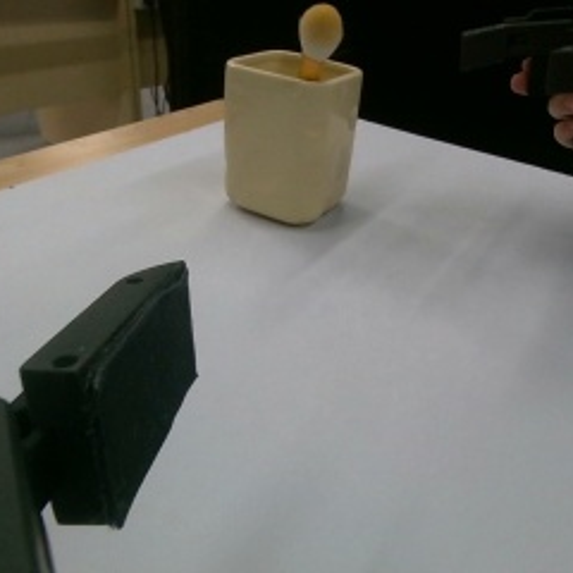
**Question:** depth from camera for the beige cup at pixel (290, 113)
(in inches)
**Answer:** 13.9 in

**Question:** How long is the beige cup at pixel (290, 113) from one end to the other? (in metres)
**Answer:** 0.133 m

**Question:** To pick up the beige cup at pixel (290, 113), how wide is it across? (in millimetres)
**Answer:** 94 mm

